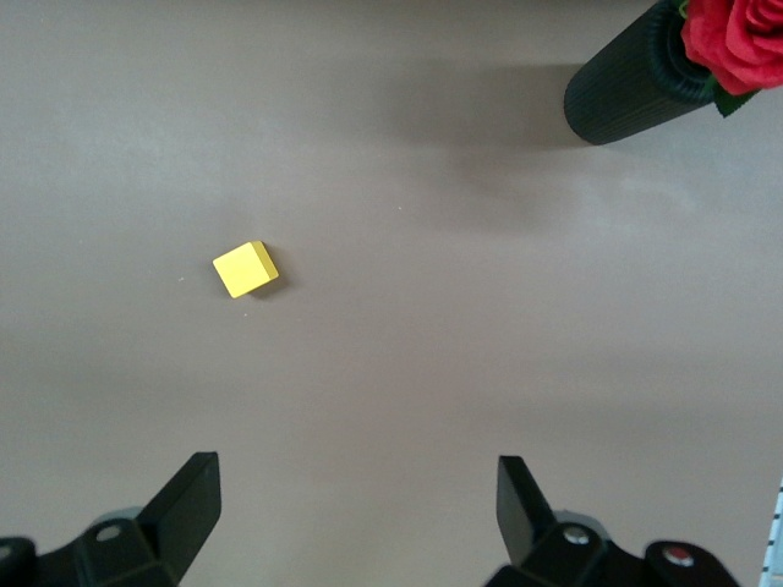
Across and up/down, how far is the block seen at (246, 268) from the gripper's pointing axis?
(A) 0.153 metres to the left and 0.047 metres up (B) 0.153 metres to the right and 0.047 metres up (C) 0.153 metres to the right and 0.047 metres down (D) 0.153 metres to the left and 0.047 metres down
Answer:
A
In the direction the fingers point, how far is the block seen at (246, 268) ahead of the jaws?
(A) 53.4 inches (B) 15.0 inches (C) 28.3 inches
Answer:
B
